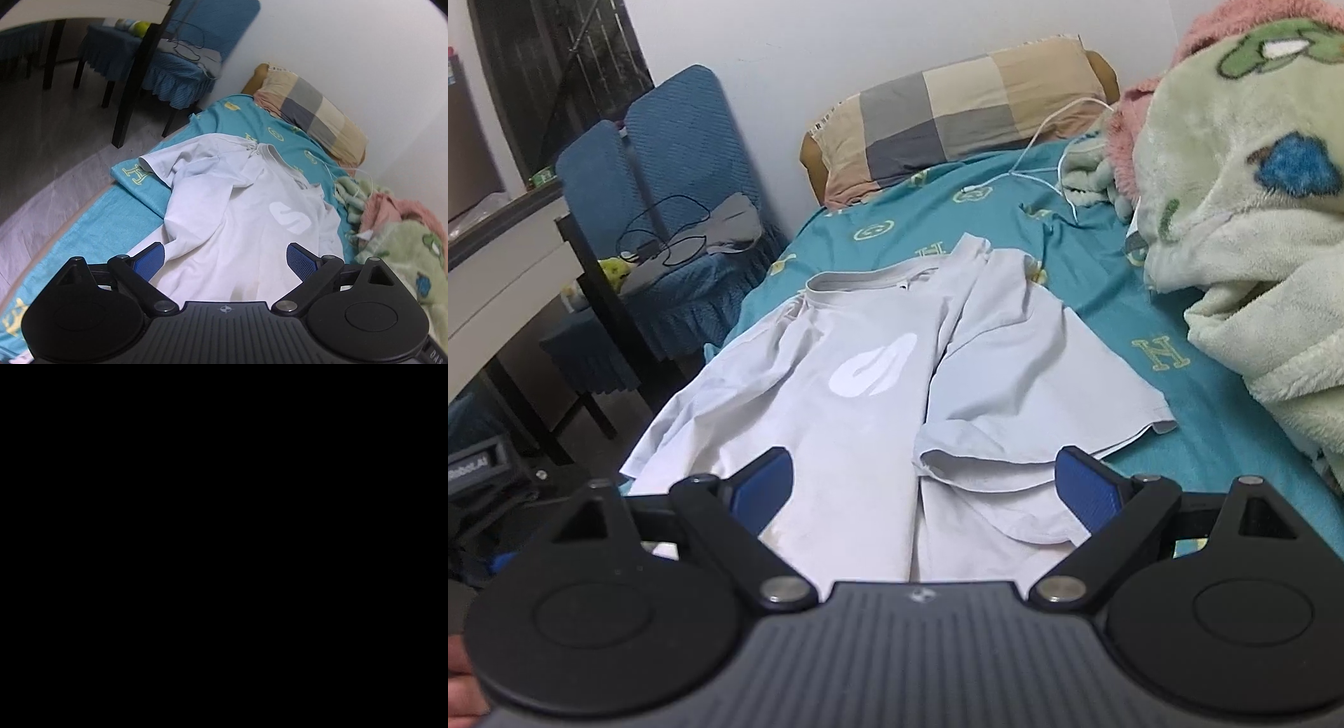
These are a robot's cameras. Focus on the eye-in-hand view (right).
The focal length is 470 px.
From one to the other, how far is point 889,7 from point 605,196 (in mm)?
1041

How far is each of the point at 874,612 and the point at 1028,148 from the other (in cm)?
96.8

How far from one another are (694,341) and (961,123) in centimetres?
85.5

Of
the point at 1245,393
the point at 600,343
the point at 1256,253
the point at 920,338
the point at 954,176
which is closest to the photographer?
the point at 1256,253

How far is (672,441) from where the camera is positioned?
43.0cm

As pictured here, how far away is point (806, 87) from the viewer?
1.150 meters

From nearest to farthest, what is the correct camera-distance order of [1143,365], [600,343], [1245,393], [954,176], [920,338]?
[1245,393] → [1143,365] → [920,338] → [954,176] → [600,343]

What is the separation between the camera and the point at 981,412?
33.2 cm

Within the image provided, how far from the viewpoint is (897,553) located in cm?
26.0

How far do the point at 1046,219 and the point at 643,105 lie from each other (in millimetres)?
1304

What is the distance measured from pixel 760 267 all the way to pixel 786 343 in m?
0.737

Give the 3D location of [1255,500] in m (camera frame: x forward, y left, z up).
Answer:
(0.070, -0.069, -0.028)

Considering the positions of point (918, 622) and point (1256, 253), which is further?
point (1256, 253)

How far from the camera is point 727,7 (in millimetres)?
1014

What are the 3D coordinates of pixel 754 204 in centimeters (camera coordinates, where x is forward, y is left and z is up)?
(130.1, 42.5, 46.6)

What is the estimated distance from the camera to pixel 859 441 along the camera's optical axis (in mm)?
359

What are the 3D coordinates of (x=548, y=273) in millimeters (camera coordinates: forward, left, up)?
(681, 640, 155)

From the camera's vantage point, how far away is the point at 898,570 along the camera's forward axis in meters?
0.250

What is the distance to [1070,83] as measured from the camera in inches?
34.64

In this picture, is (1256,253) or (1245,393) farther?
(1245,393)

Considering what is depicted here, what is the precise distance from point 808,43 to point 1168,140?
1.130m

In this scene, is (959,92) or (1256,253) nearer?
(1256,253)

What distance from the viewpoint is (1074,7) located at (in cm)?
91.8
